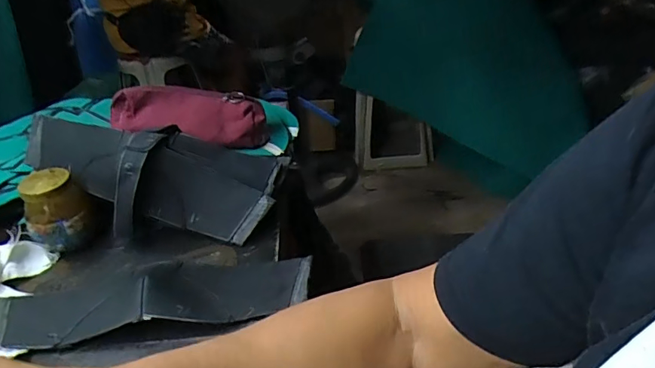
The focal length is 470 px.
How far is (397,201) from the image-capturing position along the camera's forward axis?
1.823m

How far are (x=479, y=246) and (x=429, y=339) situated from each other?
0.243 feet

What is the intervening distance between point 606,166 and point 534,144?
69.65 inches

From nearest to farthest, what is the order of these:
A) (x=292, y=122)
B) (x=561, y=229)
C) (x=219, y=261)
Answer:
(x=561, y=229)
(x=219, y=261)
(x=292, y=122)

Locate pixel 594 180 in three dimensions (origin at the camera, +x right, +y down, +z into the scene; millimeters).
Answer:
(127, -2, 221)

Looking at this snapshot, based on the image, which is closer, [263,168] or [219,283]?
[219,283]

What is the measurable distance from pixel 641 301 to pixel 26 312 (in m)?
0.541

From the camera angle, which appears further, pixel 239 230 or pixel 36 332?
pixel 239 230

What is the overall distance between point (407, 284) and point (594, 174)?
0.150 m

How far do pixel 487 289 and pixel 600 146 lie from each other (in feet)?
0.327

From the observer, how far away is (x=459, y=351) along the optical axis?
29.8 cm

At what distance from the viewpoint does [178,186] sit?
56.3 centimetres

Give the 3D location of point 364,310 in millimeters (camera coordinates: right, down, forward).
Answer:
(26, 89, 325)

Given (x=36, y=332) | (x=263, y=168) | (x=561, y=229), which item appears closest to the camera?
(x=561, y=229)

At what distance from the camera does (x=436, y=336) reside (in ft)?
0.989

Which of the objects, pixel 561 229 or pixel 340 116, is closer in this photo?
pixel 561 229

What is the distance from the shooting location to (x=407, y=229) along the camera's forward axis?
1809 mm

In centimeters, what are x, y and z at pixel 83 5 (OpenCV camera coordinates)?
(-122.9, -89.8, 234.5)

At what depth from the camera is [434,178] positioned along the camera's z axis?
75.31 inches

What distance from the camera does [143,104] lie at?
723mm

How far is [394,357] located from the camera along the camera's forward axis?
316 millimetres

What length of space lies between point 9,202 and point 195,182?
267 millimetres

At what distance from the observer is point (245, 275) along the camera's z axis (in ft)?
1.678
